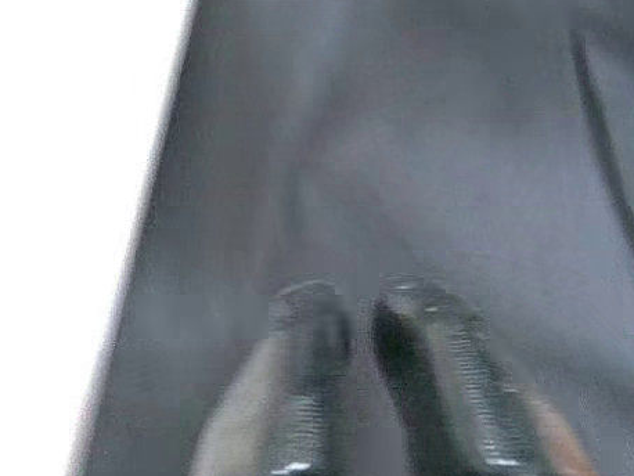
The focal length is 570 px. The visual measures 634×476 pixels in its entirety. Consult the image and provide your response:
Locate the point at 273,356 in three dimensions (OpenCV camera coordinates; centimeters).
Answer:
(-0.6, 1.5, 7.3)

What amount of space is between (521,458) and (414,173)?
99 mm

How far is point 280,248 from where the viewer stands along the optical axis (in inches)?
5.27

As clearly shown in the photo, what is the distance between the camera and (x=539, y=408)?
0.063 metres

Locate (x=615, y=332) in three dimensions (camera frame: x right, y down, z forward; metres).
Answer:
(0.075, 0.024, 0.138)

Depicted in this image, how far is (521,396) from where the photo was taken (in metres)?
0.063

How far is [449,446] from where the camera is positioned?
2.38 inches

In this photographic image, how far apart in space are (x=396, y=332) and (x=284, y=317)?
1.7 cm

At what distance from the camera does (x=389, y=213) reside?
141mm

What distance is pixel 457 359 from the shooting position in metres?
0.067

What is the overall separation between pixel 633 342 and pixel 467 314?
0.085 metres

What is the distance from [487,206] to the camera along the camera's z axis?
147 millimetres

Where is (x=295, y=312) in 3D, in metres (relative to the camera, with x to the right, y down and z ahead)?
(-0.003, 0.011, 0.085)

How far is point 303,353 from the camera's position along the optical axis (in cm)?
7.2

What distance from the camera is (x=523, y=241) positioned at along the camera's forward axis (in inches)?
5.68
